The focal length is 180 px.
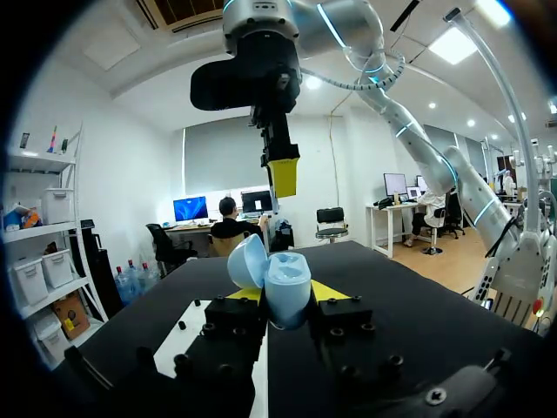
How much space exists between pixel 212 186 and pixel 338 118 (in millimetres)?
2415

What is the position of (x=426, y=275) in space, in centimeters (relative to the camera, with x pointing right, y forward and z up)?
(145.5, 141.7, -65.7)

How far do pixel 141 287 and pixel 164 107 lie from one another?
2.361 meters

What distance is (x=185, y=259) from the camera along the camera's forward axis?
1.940 meters

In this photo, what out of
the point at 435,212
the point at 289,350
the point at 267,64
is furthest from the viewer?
the point at 435,212

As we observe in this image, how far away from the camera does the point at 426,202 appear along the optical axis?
181.3cm

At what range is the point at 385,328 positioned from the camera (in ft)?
0.635

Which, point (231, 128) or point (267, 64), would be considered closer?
point (267, 64)

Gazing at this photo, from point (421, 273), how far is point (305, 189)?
1997mm

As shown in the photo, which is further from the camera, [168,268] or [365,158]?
[365,158]

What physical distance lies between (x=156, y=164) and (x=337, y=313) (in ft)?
10.494

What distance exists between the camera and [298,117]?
2774 millimetres

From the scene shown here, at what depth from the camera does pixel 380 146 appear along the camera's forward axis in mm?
2610

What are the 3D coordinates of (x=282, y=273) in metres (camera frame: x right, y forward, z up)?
(-0.003, 0.096, -0.033)

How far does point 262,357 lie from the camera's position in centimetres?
17.4

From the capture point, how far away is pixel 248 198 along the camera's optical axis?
247.6 centimetres

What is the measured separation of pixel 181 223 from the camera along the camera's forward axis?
8.506 ft
